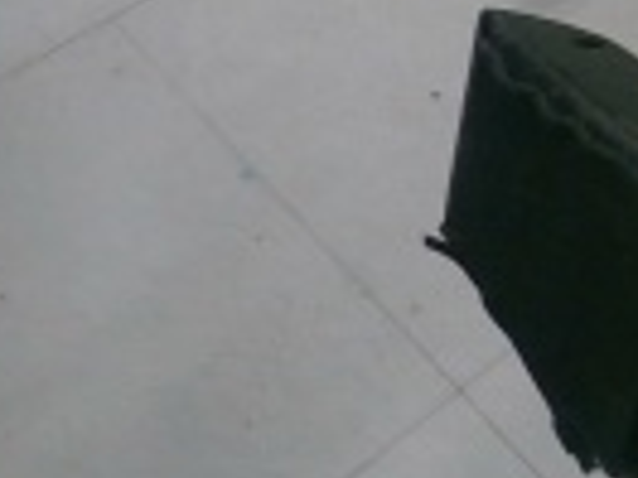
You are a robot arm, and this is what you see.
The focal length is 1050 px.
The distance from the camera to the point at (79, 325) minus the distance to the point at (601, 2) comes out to -0.051 metres.
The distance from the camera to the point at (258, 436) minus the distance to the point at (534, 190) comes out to 0.062 metres.
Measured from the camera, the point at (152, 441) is 0.161 metres away.
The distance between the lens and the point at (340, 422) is 0.168 metres.
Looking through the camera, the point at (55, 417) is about 0.160 metres away.
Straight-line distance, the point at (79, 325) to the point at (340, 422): 0.044 metres.
